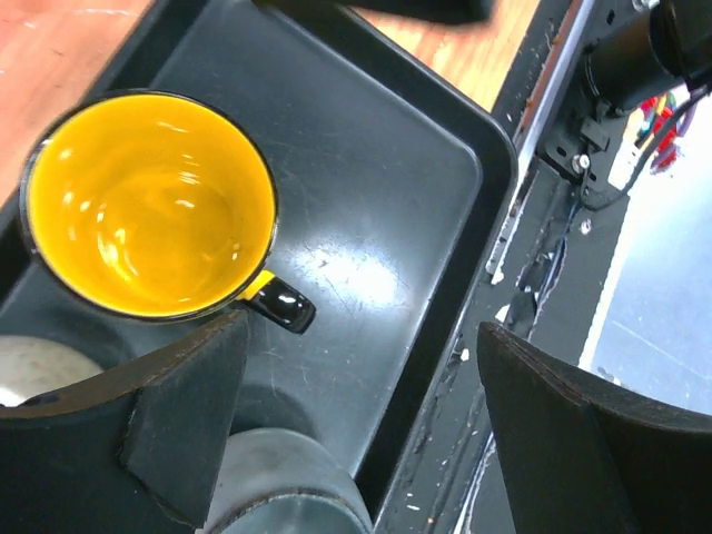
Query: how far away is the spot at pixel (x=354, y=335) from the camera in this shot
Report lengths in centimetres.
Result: Approx. 27.3 centimetres
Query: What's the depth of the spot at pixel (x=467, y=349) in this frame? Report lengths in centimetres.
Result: Approx. 30.4 centimetres
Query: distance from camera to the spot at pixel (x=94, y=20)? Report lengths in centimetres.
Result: Approx. 23.3 centimetres
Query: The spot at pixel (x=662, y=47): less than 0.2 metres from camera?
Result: No
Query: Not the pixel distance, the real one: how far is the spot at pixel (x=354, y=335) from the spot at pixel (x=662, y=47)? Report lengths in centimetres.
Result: Approx. 29.0 centimetres
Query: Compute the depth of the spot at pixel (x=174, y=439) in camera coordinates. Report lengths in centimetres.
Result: Approx. 9.3 centimetres
